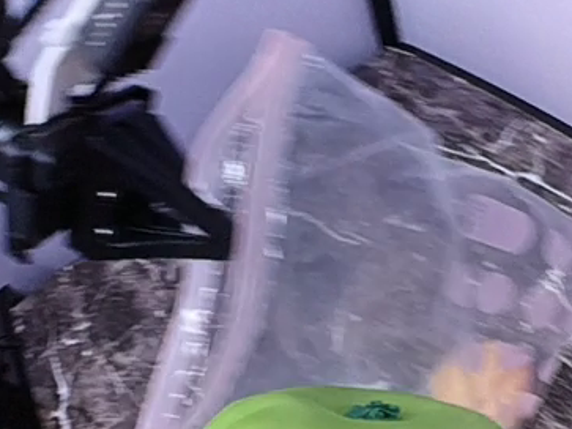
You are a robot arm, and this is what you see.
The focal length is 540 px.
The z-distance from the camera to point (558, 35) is 54.8 cm.
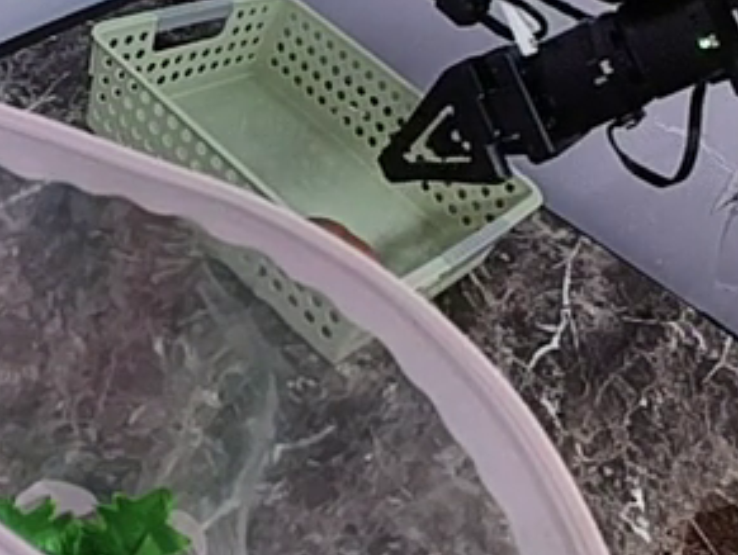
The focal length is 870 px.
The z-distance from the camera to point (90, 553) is 27.6 cm.
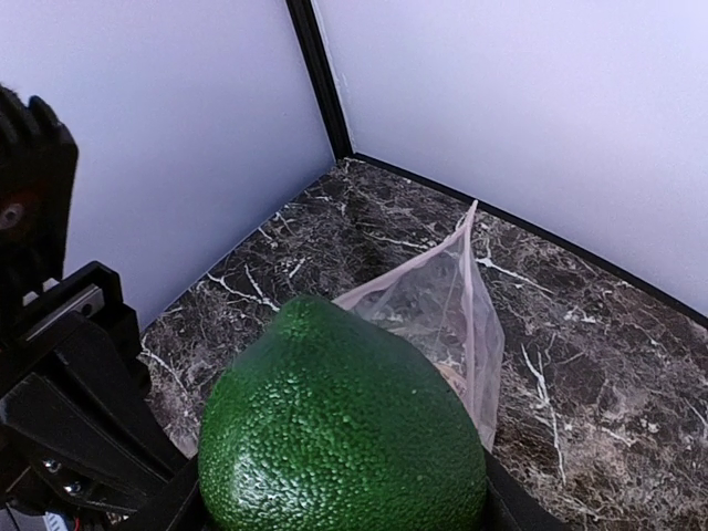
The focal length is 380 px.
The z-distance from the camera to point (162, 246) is 57.9 cm.
